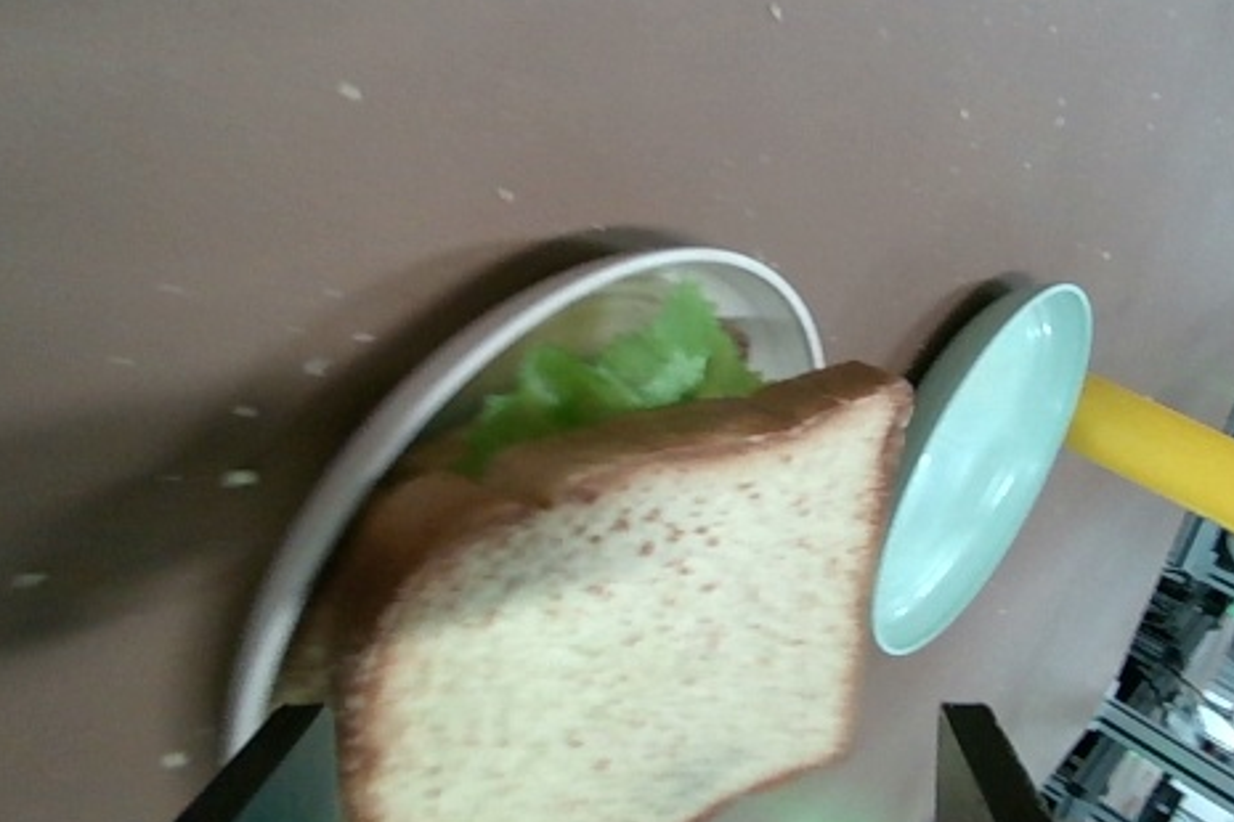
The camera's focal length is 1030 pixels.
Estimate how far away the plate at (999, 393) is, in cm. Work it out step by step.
True span: about 19.6 cm
Edge pixels: (884, 648), (1047, 290)
Span in the image = sqrt((1047 - 884)^2 + (648 - 290)^2) = 393 px
Depth = focal length * true span / span in the image = 1030 * 19.6 / 393 = 51.4 cm
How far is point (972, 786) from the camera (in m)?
0.127
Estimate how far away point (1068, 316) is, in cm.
52.9
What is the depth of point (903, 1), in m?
0.328
